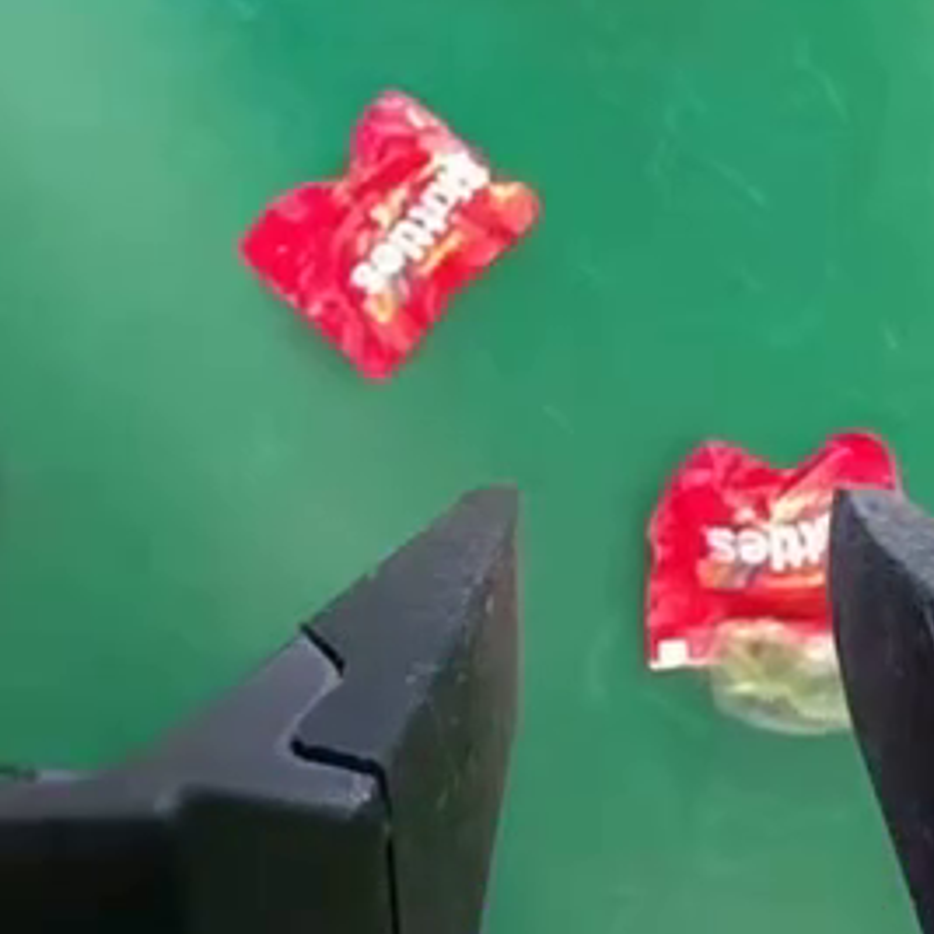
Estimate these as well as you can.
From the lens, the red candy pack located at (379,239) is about 15 in away.
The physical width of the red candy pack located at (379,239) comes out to 2 in.
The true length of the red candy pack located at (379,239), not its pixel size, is 3 in.
